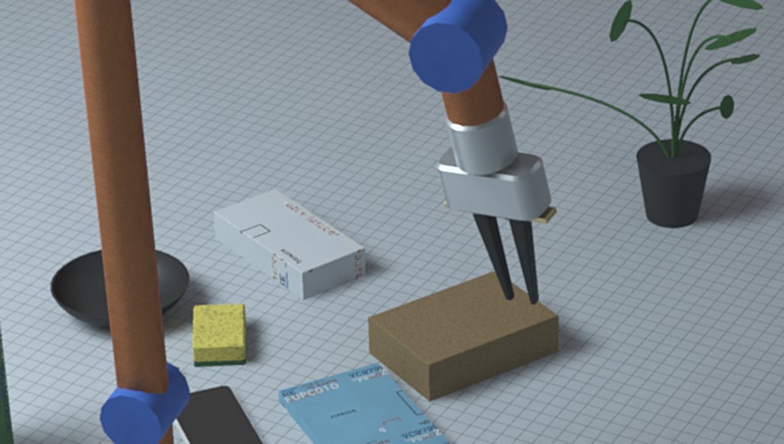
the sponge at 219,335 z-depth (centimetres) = 299
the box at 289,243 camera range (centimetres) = 314
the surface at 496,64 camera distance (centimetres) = 361
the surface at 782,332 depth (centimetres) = 301
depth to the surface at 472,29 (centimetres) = 223
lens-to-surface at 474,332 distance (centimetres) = 294
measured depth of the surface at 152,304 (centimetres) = 255
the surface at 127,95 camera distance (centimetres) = 243
